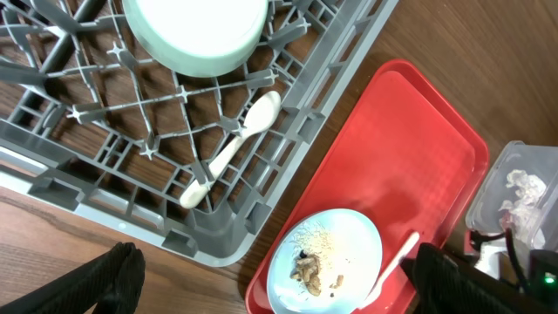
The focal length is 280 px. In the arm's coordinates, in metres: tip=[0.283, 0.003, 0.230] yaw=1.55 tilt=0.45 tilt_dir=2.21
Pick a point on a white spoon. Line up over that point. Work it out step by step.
White spoon: pixel (262, 113)
Spot straight below the gripper: (201, 149)
Offset right in the image: about 0.061 m
Offset up in the image: about 0.040 m
Image right, in the arm's axes = (cos(yaw), sin(yaw)) = (cos(1.55), sin(1.55)) = (0.021, 1.000)
Image up, in the arm's axes = (-sin(yaw), cos(yaw)) = (-1.000, 0.021)
Move = offset right * image right + offset up * image up = 0.061 * (0.021, 1.000) + 0.040 * (-1.000, 0.021) = (-0.039, 0.062) m
New position = tip + move = (0.283, 0.003) + (-0.039, 0.062) = (0.244, 0.065) m
Length of the move = sqrt((-0.039)^2 + 0.062^2) = 0.073 m
Lined up before the move (within 0.02 m)? 0.073 >= 0.02, so no
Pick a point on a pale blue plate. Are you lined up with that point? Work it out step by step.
Pale blue plate: pixel (345, 222)
Spot straight below the gripper: (201, 149)
Offset right in the image: about 0.195 m
Offset up in the image: about -0.115 m
Image right, in the arm's axes = (cos(yaw), sin(yaw)) = (cos(1.55), sin(1.55)) = (0.021, 1.000)
Image up, in the arm's axes = (-sin(yaw), cos(yaw)) = (-1.000, 0.021)
Move = offset right * image right + offset up * image up = 0.195 * (0.021, 1.000) + (-0.115) * (-1.000, 0.021) = (0.119, 0.193) m
New position = tip + move = (0.283, 0.003) + (0.119, 0.193) = (0.402, 0.196) m
Length of the move = sqrt(0.119^2 + 0.193^2) = 0.227 m
Lined up (within 0.02 m)? 0.227 >= 0.02, so no
